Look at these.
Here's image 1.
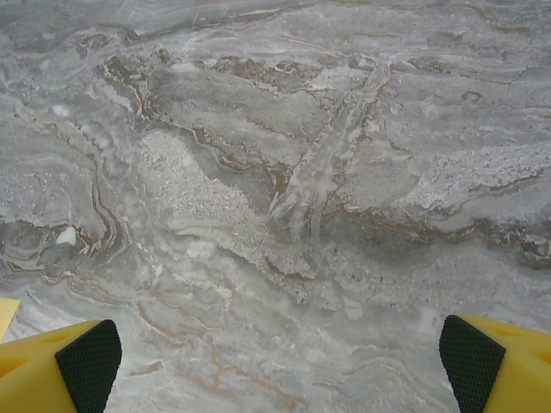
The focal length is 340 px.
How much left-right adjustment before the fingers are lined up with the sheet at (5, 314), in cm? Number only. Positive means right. -23
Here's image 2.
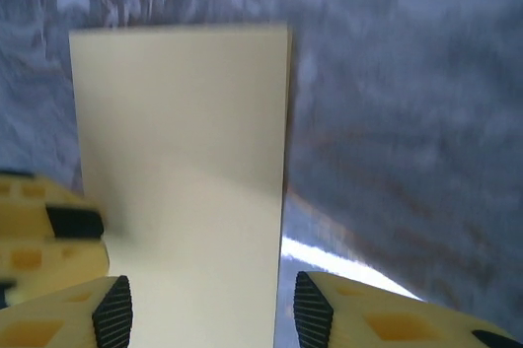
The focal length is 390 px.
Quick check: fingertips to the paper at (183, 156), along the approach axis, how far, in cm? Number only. 5
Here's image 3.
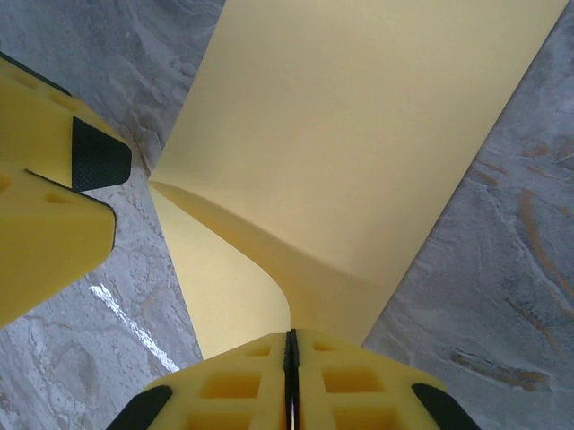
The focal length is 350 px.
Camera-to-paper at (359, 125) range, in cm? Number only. 11
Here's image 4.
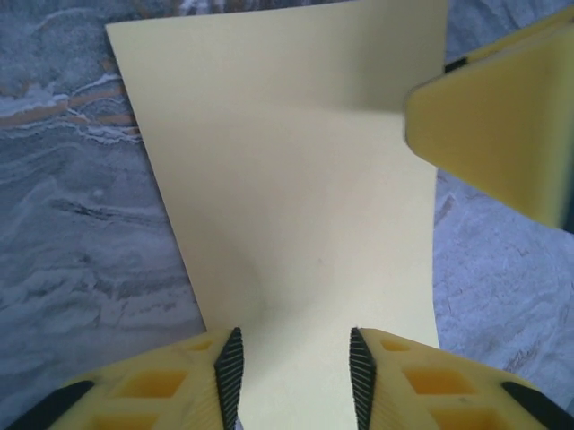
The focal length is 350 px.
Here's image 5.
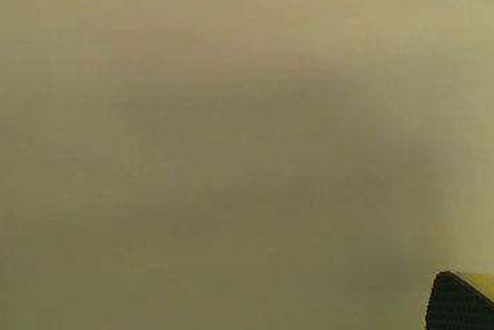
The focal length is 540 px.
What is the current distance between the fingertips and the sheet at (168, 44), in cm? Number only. 5
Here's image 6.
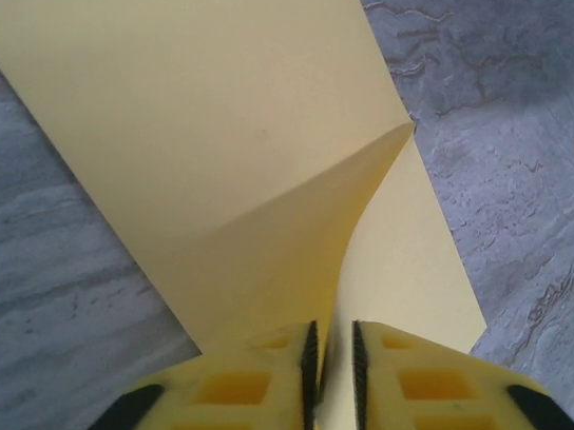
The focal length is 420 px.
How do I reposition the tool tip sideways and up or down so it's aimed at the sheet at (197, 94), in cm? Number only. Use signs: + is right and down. (-3, -5)
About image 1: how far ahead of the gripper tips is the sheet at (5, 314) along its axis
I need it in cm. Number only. 14
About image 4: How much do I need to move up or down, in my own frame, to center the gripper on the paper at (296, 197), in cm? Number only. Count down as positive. -3
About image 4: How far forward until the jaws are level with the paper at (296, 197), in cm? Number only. 3
